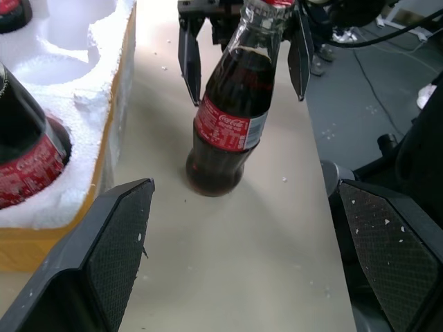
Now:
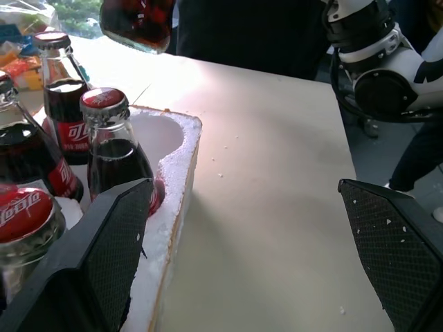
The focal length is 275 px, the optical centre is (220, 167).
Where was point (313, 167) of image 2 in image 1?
hidden
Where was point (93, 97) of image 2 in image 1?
out of view
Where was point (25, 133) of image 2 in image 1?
out of view
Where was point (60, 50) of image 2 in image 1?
out of view
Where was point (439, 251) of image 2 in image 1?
on the gripper
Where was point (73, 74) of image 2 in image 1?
out of view
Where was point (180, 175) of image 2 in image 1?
[116, 39]
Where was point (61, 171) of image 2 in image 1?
out of view
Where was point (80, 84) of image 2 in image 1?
out of view
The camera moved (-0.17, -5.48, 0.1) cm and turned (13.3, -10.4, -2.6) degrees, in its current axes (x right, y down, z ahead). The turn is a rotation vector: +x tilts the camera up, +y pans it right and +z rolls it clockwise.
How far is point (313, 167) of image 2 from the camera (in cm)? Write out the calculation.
Same point in image 1: hidden, so can't triangulate
Depth by eye ~ 41.5 cm
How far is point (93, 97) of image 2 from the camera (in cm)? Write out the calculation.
Same point in image 1: out of view, so can't triangulate
Depth by eye ~ 16.3 cm
